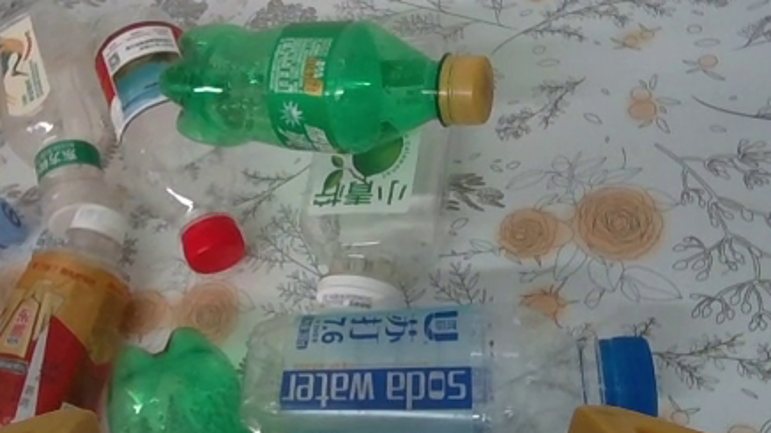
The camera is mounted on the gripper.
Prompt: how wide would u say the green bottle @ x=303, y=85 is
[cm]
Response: 5.6

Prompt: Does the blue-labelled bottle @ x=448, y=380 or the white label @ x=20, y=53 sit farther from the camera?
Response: white label

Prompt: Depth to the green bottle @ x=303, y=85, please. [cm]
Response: 30.6

